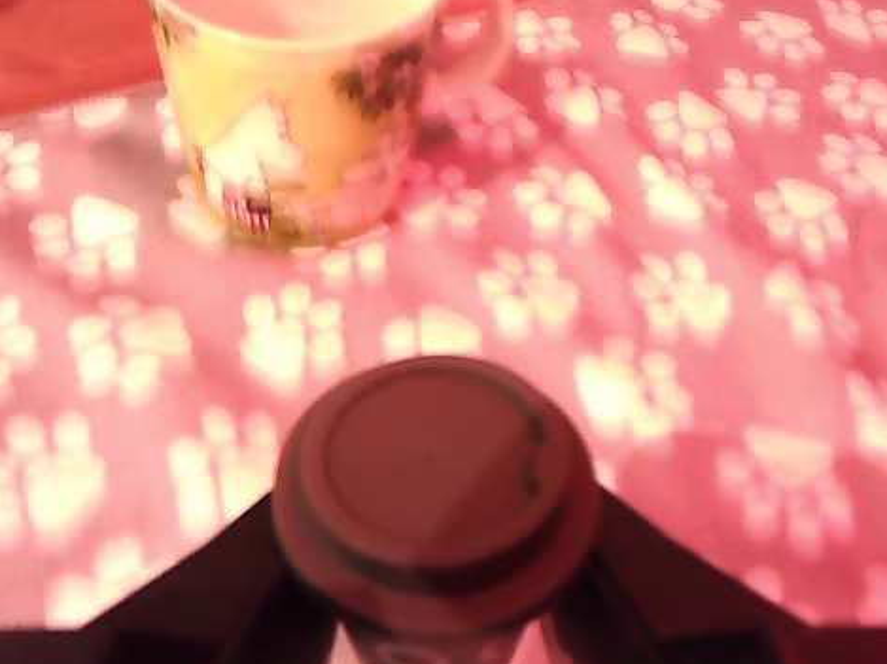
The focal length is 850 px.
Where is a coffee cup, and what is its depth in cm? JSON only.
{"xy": [294, 59], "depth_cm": 20.5}
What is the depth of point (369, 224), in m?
0.27
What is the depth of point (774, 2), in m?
0.38
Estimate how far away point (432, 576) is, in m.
0.08
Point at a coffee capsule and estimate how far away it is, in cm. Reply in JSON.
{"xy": [434, 502], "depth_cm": 8.5}
